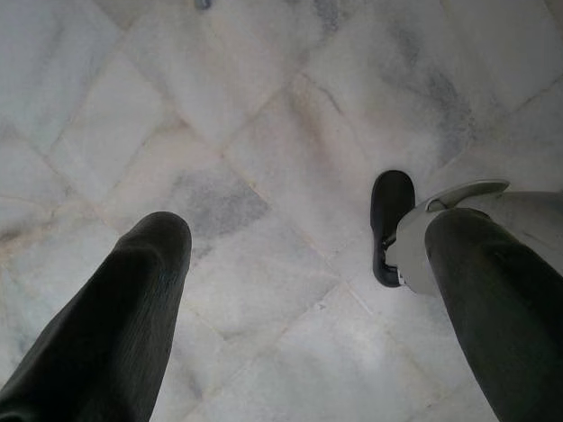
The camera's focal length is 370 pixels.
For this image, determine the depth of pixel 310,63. 56.2 cm
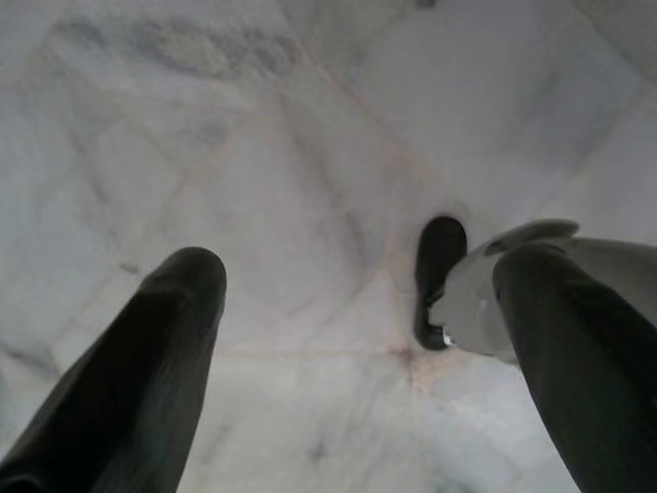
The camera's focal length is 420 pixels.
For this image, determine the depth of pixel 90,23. 57.1 cm
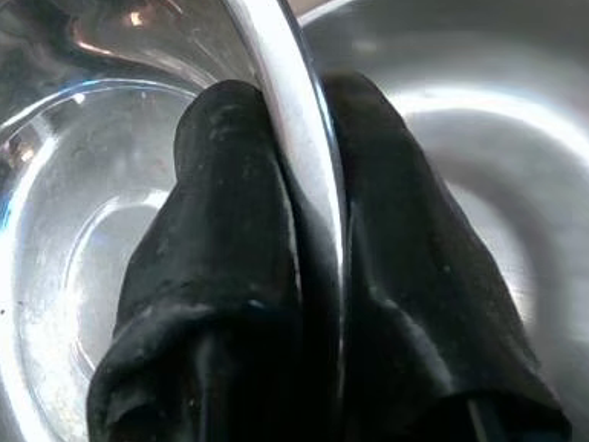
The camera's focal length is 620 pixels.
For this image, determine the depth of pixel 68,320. 13.9 cm
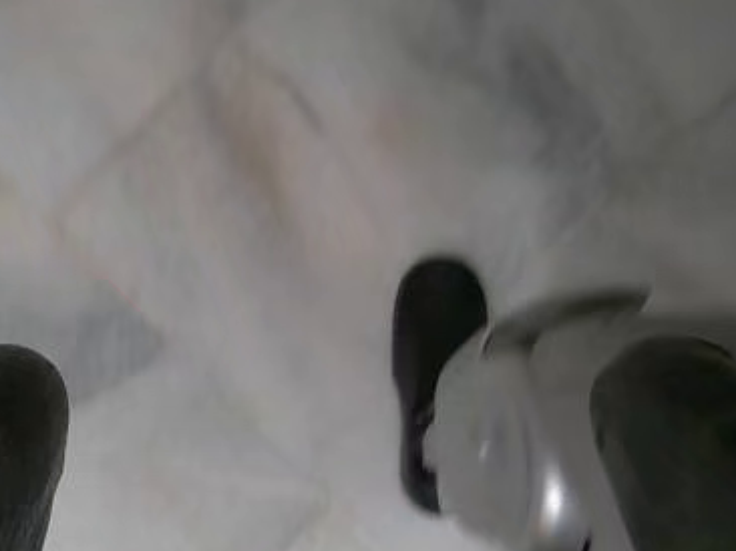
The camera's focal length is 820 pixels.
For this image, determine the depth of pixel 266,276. 58.2 cm
